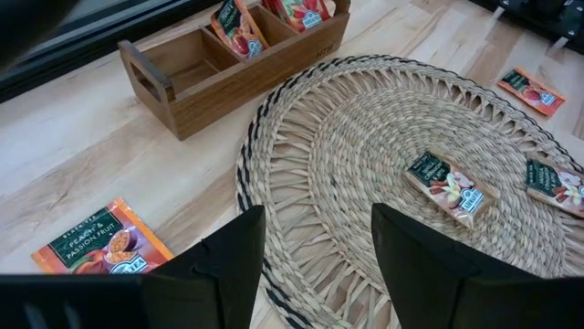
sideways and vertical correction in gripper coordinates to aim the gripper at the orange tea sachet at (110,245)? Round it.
0.15 m left, then 0.07 m down.
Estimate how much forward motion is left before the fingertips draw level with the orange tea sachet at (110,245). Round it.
0.09 m.
